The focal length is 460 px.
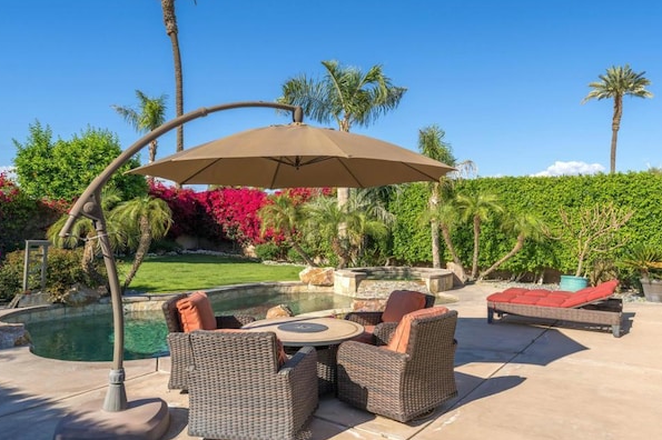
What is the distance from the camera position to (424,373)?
377 cm

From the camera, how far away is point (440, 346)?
387 centimetres

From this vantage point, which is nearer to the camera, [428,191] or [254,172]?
[254,172]

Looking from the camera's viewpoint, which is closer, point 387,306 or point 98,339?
point 387,306

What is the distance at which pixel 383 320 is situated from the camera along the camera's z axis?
5592 mm

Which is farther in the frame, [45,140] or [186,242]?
[186,242]

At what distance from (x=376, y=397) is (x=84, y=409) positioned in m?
2.27

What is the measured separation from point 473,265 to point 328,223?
4.44 meters

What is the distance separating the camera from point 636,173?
460 inches

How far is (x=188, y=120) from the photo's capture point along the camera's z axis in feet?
12.2

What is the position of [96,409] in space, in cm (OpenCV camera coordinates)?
(-179, 145, 354)

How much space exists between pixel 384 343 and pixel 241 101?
8.80ft

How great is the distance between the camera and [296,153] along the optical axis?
11.7 ft

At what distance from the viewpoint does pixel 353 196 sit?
1641cm

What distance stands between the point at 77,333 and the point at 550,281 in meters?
12.0

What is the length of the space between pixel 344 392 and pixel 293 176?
3.11 m

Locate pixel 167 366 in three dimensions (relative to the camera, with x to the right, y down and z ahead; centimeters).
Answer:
(-185, 165, 524)

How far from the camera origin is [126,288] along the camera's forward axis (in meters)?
11.2

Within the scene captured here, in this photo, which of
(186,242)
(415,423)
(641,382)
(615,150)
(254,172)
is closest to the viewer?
(415,423)

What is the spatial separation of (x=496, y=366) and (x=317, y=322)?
7.21 ft

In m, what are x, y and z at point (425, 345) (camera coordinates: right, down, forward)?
(0.77, 1.01, 3.72)

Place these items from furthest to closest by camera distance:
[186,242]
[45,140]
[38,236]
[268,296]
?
[186,242] > [45,140] > [38,236] > [268,296]

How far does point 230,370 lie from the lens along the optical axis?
10.8 ft
